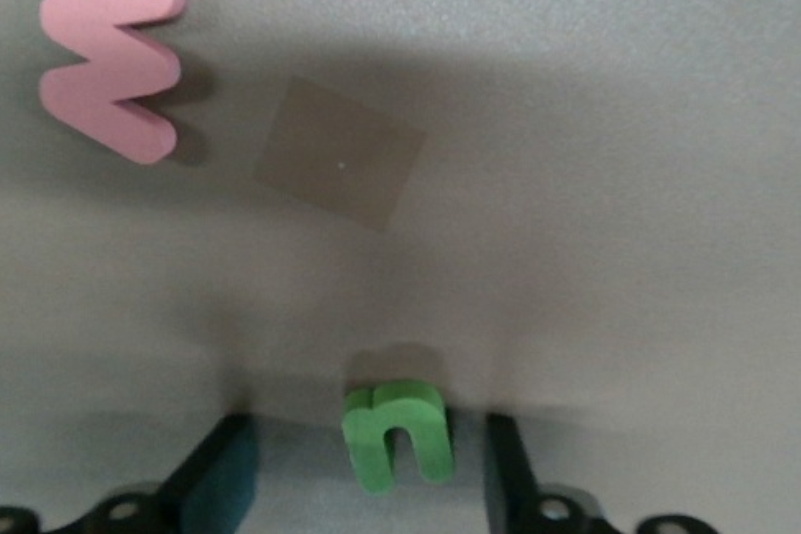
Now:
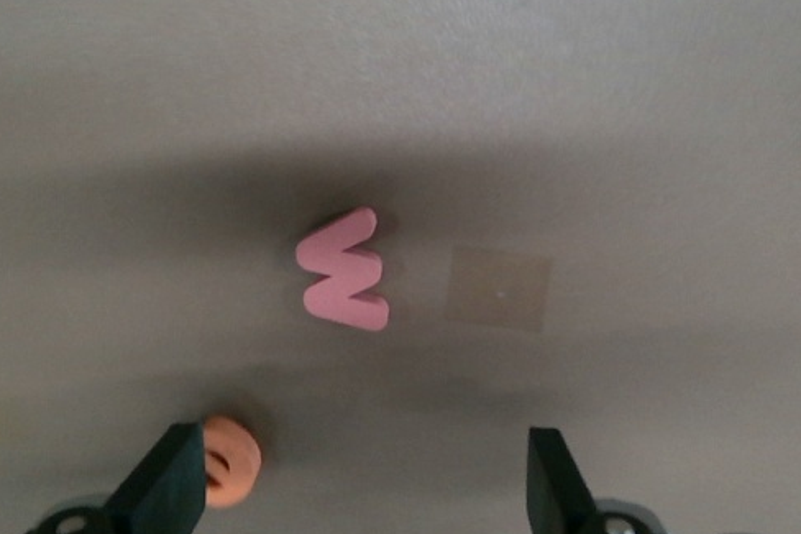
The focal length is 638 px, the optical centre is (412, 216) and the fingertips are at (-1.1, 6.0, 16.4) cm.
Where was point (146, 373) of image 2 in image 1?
out of view
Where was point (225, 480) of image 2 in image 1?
out of view
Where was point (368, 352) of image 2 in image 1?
[127, 193]
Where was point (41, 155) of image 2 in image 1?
out of view
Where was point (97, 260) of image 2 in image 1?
out of view
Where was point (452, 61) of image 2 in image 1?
out of view
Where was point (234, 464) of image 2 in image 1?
out of view
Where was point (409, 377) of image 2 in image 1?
[183, 246]
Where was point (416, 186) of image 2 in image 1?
out of view
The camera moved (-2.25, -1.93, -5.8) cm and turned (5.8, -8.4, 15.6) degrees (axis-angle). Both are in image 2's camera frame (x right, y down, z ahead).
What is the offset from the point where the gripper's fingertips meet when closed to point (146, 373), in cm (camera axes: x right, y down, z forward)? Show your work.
Same point in image 1: out of view, so can't triangulate
Depth by eye ≈ 20.2 cm
Right of the camera = (x - centre x) * depth / focal length = (146 - 412) * 20.2 / 638 = -8.4 cm
Down from the camera = (y - centre y) * depth / focal length = (373 - 216) * 20.2 / 638 = 5.0 cm
From the fingertips = (right, down, depth) - fingertips = (-8.4, 5.0, 20.2) - (-1.1, 6.0, 16.4) = (-7.3, -1.0, 3.8) cm
Between the fingers? no
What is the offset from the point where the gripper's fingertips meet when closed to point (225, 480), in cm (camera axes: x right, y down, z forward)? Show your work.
Same point in image 1: out of view, so can't triangulate
Depth by eye ≈ 20.0 cm
Right of the camera = (x - centre x) * depth / focal length = (225 - 412) * 20.0 / 638 = -5.9 cm
Down from the camera = (y - centre y) * depth / focal length = (480 - 216) * 20.0 / 638 = 8.3 cm
From the fingertips = (right, down, depth) - fingertips = (-5.9, 8.3, 20.0) - (-1.1, 6.0, 16.4) = (-4.8, 2.3, 3.6) cm
Between the fingers? no
